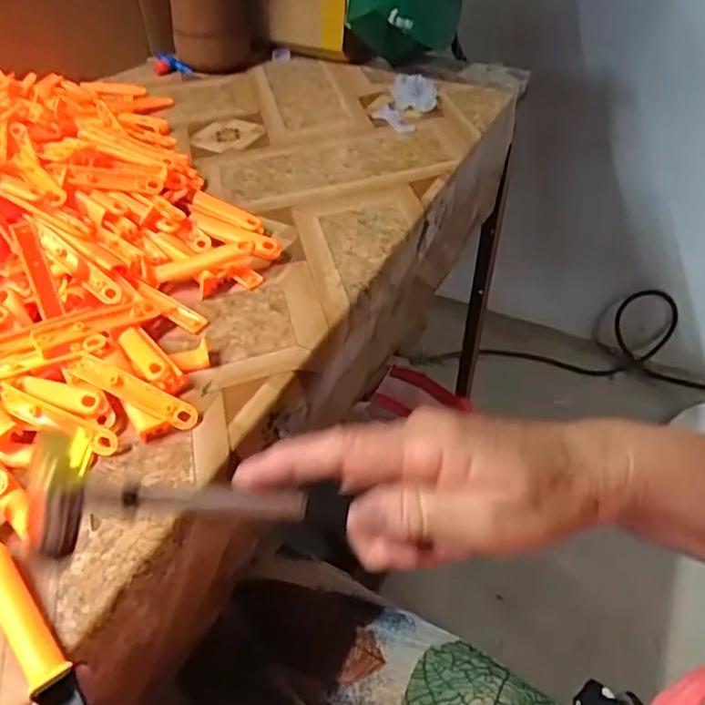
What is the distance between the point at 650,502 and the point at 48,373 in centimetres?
32.6

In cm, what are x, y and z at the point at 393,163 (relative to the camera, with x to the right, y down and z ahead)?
(4.0, -18.1, 61.4)

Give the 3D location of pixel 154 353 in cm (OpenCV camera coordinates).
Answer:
(-11.8, 0.1, 38.3)

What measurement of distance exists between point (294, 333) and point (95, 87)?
0.486m

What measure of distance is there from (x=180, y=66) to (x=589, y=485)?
72.6 centimetres

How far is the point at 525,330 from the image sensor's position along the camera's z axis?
5.551 feet

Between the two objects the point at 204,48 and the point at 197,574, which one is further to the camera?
the point at 204,48

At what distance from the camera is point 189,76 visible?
760 mm

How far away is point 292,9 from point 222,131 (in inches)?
10.20

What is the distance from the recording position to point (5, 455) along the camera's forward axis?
0.342 meters

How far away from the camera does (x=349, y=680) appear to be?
1.313ft

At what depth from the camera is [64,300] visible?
412 millimetres

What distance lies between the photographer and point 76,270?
0.419 meters

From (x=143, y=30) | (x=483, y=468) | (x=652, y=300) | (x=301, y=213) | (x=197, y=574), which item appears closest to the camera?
(x=483, y=468)

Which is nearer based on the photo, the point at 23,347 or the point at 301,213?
the point at 23,347

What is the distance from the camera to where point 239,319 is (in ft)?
1.401

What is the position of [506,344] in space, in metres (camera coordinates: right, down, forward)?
(0.386, -0.019, 1.606)

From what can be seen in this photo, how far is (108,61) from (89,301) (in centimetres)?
47.8

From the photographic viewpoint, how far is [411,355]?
1628mm

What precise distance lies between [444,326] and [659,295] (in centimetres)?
51.2

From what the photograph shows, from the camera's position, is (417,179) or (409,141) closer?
(417,179)

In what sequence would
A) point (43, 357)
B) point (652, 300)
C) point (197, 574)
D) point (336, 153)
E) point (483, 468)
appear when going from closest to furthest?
point (483, 468), point (197, 574), point (43, 357), point (336, 153), point (652, 300)

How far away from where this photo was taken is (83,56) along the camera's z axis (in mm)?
740
